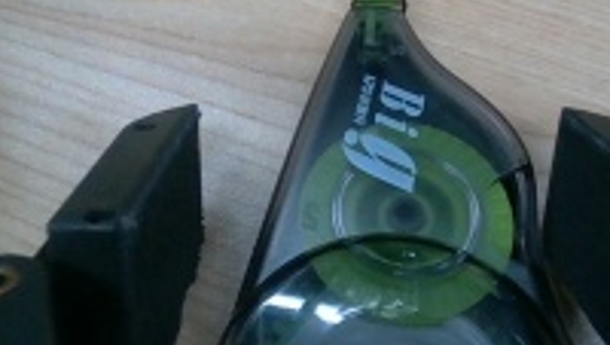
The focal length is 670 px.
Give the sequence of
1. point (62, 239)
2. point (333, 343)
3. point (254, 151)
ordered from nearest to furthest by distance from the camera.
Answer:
point (62, 239) < point (333, 343) < point (254, 151)

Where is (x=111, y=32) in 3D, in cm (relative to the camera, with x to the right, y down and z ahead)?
(-3.8, -2.7, 12.7)

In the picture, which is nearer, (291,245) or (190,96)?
(291,245)

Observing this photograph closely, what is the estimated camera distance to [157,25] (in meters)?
0.128

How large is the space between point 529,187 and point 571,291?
0.016 m

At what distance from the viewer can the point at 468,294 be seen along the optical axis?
89 millimetres

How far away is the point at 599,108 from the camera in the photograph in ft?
0.388

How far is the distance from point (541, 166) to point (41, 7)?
0.328ft

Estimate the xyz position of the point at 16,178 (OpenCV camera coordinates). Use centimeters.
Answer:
(-4.9, 0.1, 11.4)

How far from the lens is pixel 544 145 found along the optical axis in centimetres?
11.5

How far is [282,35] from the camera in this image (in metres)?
0.126

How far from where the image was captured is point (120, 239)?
6.6 cm

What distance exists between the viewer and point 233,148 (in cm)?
11.6

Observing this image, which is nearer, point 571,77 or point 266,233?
point 266,233

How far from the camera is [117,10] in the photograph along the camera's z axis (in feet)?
0.426

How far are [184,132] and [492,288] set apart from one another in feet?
0.150

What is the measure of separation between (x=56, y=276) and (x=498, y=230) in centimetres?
5.8

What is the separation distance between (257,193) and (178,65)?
31 millimetres

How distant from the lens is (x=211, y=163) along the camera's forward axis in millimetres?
115

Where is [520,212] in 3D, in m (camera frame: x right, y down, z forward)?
(0.030, 0.005, 0.094)

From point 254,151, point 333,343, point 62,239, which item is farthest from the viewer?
point 254,151
